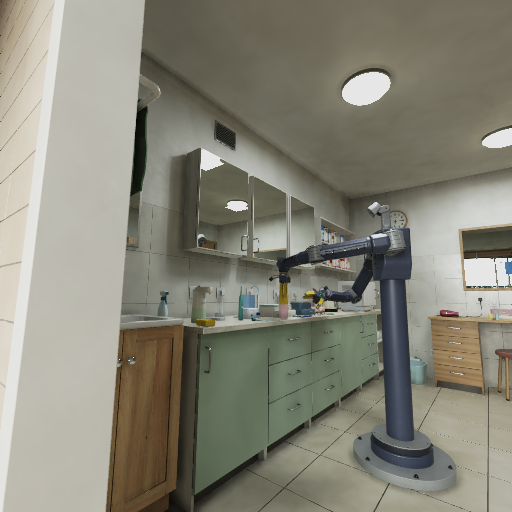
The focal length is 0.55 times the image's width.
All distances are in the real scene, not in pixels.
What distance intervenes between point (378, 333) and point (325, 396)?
5.474 feet

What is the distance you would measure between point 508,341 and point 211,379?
3.454 metres

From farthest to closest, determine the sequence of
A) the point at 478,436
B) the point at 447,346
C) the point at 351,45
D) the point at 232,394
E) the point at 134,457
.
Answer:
the point at 447,346 > the point at 478,436 > the point at 351,45 > the point at 232,394 > the point at 134,457

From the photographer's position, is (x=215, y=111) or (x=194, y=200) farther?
(x=215, y=111)

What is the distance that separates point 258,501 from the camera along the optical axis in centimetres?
135.7

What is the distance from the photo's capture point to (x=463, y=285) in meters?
3.441

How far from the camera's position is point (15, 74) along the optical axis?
2.361 ft

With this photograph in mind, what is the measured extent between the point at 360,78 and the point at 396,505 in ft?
7.963

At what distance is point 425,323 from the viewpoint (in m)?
3.652

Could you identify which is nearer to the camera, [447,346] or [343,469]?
[343,469]

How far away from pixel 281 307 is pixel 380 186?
276.1 centimetres

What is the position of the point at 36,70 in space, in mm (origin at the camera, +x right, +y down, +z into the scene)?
(-441, -373, 584)

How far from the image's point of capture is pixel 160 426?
4.122 ft

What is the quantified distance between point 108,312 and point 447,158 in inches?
145.06

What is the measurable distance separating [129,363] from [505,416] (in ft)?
9.776

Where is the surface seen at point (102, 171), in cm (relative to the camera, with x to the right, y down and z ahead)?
(-26.9, -14.8, 50.9)

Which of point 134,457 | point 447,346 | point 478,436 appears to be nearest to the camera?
point 134,457

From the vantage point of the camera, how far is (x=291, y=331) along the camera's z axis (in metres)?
1.987

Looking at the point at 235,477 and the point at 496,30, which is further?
the point at 496,30

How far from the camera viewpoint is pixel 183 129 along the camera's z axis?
6.632 ft

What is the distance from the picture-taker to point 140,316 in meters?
1.524

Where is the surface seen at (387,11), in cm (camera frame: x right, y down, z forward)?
(69.5, -129.2, 153.4)

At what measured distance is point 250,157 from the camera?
260.0cm
